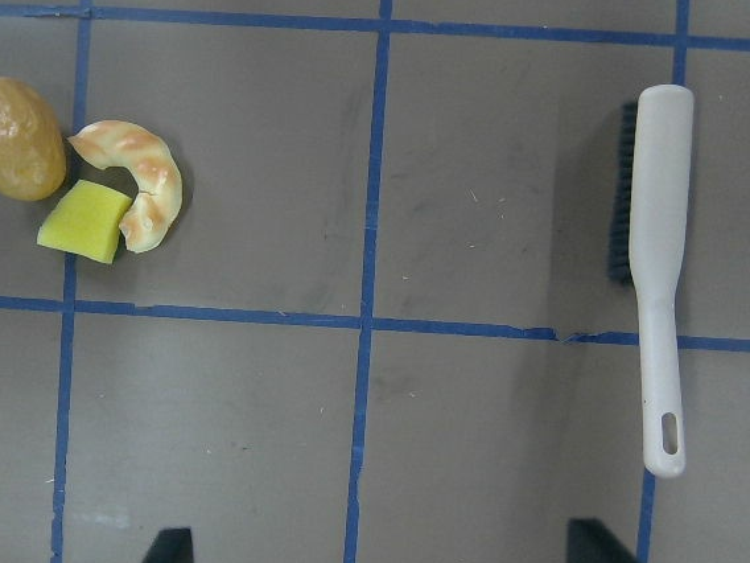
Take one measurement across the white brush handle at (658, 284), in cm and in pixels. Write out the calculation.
True size ≈ 27.3 cm
Endpoints: (654, 473), (663, 86)
Size in the image = √((663 − 654)² + (473 − 86)²) = 387 px
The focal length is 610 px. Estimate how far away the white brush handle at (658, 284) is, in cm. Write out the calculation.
Distance = focal length × true size / size in the image = 610 × 27.3 / 387 = 43.0 cm
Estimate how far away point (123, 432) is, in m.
0.505
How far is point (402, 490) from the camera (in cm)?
50.1
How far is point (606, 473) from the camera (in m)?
0.496
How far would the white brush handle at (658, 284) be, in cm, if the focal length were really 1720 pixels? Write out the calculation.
Distance = focal length × true size / size in the image = 1720 × 27.3 / 387 = 121.3 cm
